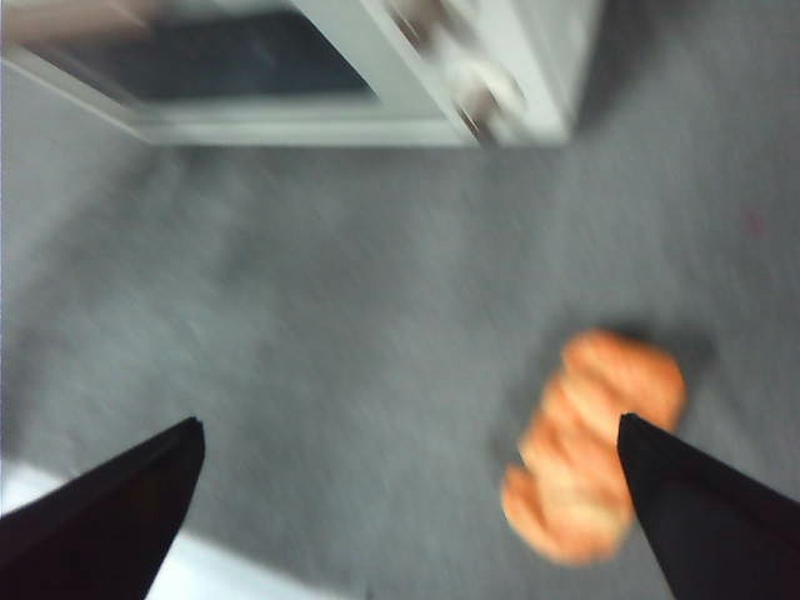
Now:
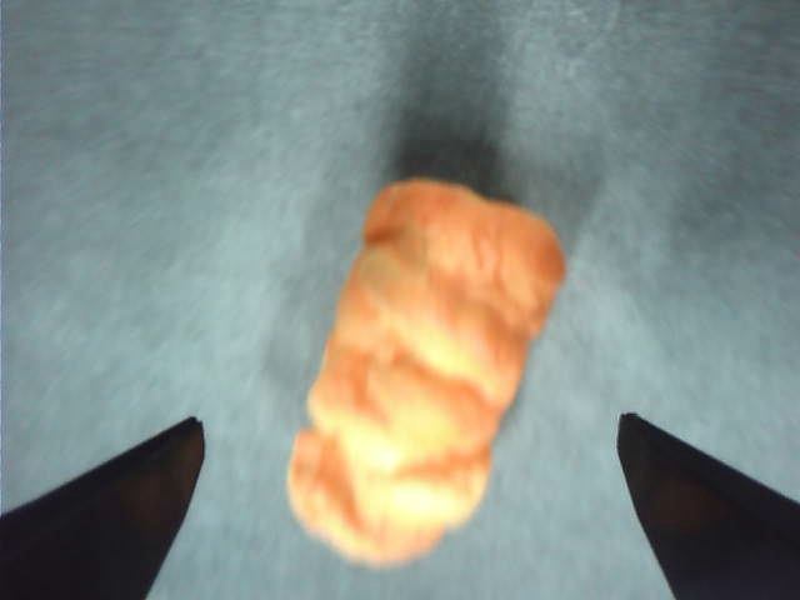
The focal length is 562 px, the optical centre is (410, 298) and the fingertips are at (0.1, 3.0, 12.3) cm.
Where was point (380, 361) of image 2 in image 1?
[569, 427]
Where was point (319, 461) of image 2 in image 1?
[521, 490]
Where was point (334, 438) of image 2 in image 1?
[532, 475]
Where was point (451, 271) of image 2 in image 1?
[614, 380]
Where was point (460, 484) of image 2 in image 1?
[614, 513]
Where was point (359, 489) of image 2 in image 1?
[546, 508]
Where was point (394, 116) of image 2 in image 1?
[589, 312]
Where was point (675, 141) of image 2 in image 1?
[759, 330]
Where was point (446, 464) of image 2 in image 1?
[606, 497]
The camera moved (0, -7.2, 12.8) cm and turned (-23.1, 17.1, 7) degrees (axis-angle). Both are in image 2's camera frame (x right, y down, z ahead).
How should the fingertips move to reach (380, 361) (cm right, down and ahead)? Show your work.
Match in image 1: (569, 427)
Lens distortion: small
Corrected for the turn = (569, 427) rotated by (23.1, -17.1, -7) degrees = (395, 186)
Shift in y = 186 - 361 = -175 px
Pixels from centre = 186 - 298 = -112 px
Depth = (focal length · move down - pixels from centre · move ahead) / shift = (562 · (-7.2) - (-112) · 12.8) / (-175) = (-4046.4 - (-1433.6)) / (-175) = -2612.8 / (-175) = 14.9 cm
Right of the camera = (x - centre x) · depth / focal length = (380 - 410) · 14.9 / 562 = -0.8 cm
Down from the camera = (y - centre y) · depth / focal length = (361 - 298) · 14.9 / 562 = 1.7 cm
From the fingertips = (right, down, depth) - fingertips = (-0.8, 1.7, 14.9) - (0.1, 3.0, 12.3) = (-0.9, -1.3, 2.6) cm
Between the fingers? no
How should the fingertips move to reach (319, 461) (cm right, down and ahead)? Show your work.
Match in image 1: (521, 490)
Lens distortion: small
Corrected for the turn = (521, 490) rotated by (23.1, -17.1, -7) degrees = (356, 250)
Shift in y = 250 - 461 = -211 px
Pixels from centre = 250 - 298 = -48 px
Depth = (focal length · move down - pixels from centre · move ahead) / shift = (562 · (-7.2) - (-48) · 12.8) / (-211) = (-4046.4 - (-614.4)) / (-211) = -3432 / (-211) = 16.3 cm
Right of the camera = (x - centre x) · depth / focal length = (319 - 410) · 16.3 / 562 = -2.6 cm
Down from the camera = (y - centre y) · depth / focal length = (461 - 298) · 16.3 / 562 = 4.7 cm
From the fingertips = (right, down, depth) - fingertips = (-2.6, 4.7, 16.3) - (0.1, 3.0, 12.3) = (-2.7, 1.7, 4.0) cm
Between the fingers? no
